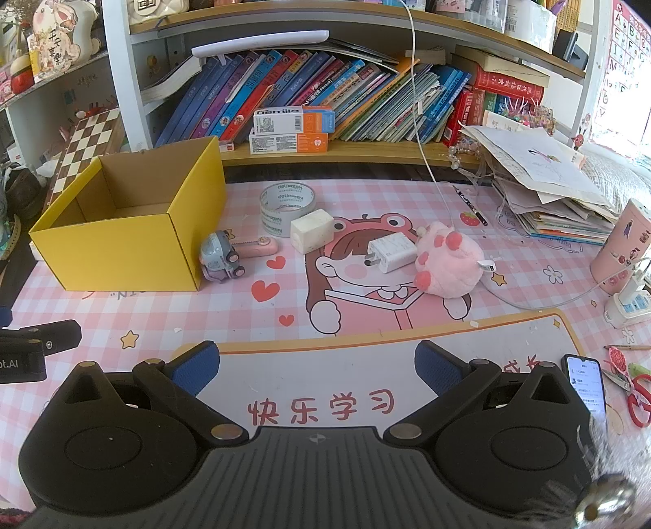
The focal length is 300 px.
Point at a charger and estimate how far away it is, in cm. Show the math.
Location: (394, 250)
Edges: (364, 261), (415, 244)
Size in the image = √((415 - 364)² + (261 - 244)²) = 54 px
Real size ≈ 7.1 cm
Distance from the camera = focal length · real size / size in the image = 300 · 7.1 / 54 = 39.4 cm
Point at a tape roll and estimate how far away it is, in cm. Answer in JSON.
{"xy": [285, 202], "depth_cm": 47.9}
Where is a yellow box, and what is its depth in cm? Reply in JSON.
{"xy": [132, 221], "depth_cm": 27.4}
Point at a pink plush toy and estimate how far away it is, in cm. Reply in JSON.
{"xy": [448, 269], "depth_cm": 32.1}
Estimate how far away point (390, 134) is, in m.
0.580
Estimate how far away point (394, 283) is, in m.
0.374
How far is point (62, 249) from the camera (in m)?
0.292
